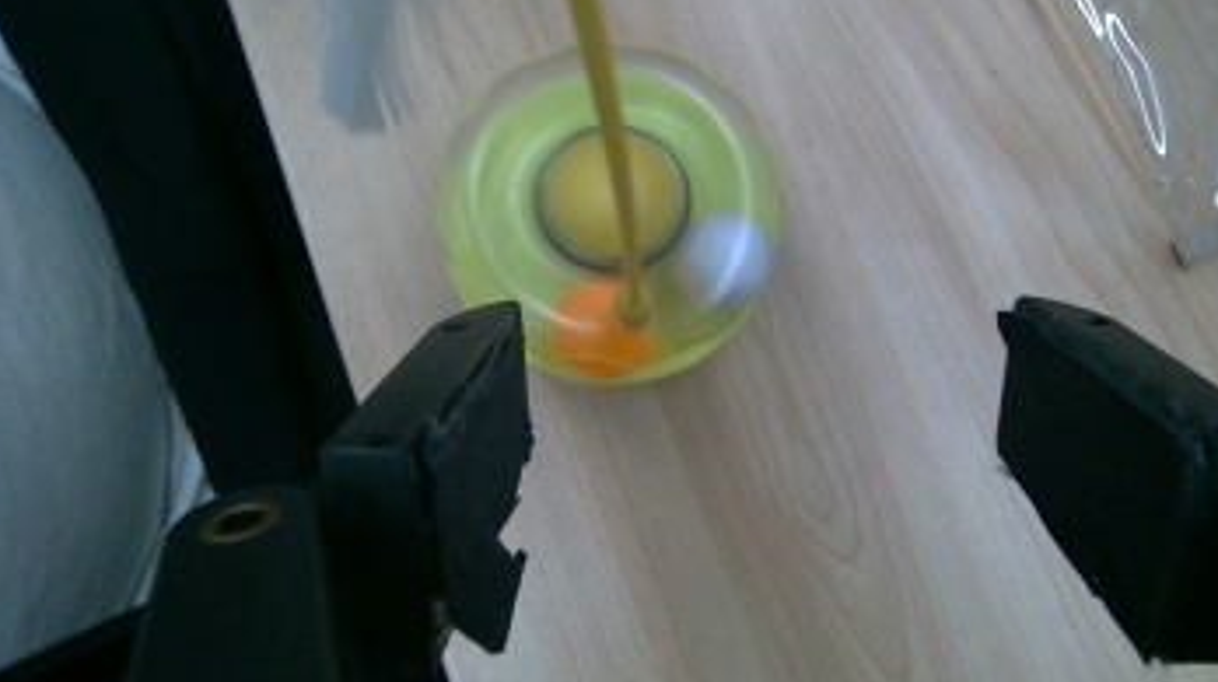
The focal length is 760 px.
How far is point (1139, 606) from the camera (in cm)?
7.4
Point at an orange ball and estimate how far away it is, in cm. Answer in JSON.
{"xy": [603, 347], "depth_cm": 20.1}
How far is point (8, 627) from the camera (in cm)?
21.7
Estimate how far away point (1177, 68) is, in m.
0.276
